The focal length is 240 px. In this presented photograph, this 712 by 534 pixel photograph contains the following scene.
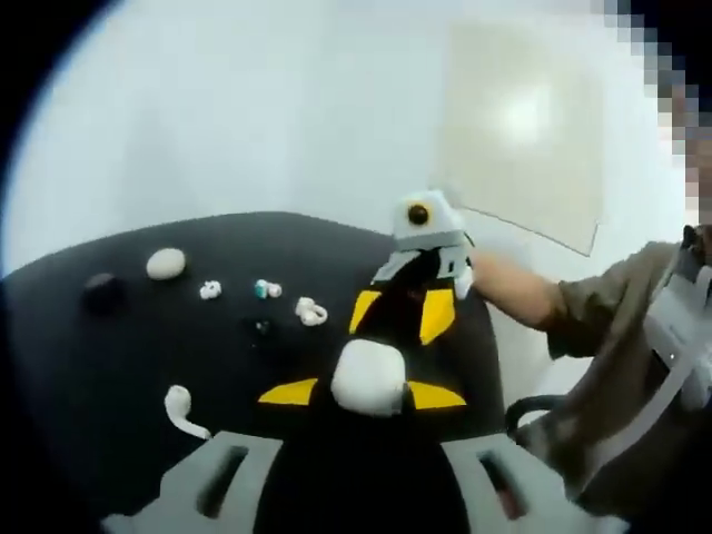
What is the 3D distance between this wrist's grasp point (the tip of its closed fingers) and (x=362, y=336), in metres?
0.07

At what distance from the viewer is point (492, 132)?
1.699ft

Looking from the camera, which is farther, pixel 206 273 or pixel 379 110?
pixel 379 110

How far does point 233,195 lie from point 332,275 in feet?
1.62

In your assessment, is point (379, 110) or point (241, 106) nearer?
point (241, 106)

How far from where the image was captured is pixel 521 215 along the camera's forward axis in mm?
561

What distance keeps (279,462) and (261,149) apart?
765 mm

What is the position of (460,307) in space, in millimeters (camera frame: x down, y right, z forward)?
(45, 130, 297)

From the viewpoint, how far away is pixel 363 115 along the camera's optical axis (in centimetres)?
63.4

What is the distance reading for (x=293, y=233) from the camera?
50.9 centimetres

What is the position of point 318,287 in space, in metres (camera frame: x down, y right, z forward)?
(0.015, -0.052, 0.268)

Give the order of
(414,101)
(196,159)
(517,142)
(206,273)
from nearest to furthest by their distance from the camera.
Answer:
(206,273), (196,159), (517,142), (414,101)

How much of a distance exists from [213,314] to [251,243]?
0.779ft

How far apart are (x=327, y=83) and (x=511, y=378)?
1264 mm

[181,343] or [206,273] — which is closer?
[181,343]

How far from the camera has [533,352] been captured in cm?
63.0

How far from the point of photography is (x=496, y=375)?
17.0 cm

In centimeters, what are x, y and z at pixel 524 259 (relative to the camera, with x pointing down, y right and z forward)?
(-4.5, 48.8, 59.1)

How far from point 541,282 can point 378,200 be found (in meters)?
0.53

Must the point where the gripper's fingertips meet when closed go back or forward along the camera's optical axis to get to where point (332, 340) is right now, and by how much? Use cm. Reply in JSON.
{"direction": "forward", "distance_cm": 5.7}

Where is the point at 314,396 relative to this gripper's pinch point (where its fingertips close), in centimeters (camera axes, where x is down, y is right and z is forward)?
(0.2, -1.9, -3.5)

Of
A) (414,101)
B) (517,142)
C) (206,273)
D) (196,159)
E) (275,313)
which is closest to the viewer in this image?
(275,313)

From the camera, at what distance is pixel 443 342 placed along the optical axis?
0.689 ft

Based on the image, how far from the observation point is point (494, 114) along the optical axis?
49.3 centimetres

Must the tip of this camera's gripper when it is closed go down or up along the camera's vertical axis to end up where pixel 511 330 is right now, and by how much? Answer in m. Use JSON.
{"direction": "down", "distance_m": 0.135}

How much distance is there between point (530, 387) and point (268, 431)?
3.208 ft

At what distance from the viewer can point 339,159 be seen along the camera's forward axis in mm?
704
